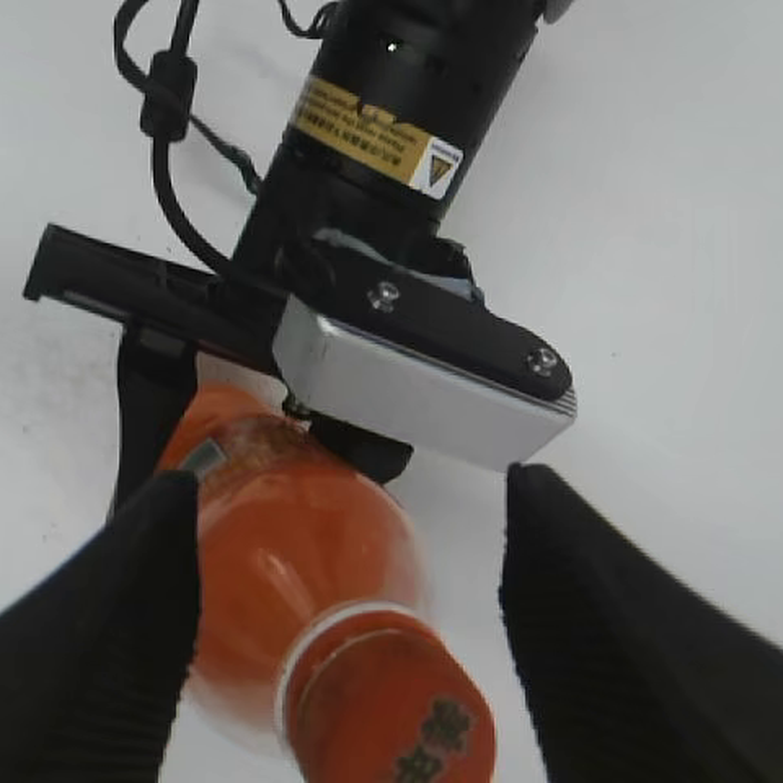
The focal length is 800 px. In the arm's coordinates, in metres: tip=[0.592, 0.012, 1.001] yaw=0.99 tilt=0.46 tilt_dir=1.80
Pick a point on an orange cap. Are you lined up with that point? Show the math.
Orange cap: pixel (395, 718)
Spot straight below the gripper: (300, 481)
Offset right in the picture ~ 0.000 m
Offset up in the picture ~ -0.022 m
Picture right, in the arm's axes = (cos(yaw), sin(yaw)) = (cos(0.99), sin(0.99)) = (0.549, 0.836)
Picture up, in the arm's axes = (-sin(yaw), cos(yaw)) = (-0.836, 0.549)
Move = offset right * picture right + offset up * picture up = 0.000 * (0.549, 0.836) + (-0.022) * (-0.836, 0.549) = (0.018, -0.012) m
Target = tip + move = (0.592, 0.012) + (0.018, -0.012) = (0.610, 0.000) m
Length of the move = sqrt(0.018**2 + (-0.012)**2) = 0.022 m
Lined up (within 0.02 m)? 0.022 >= 0.02, so no
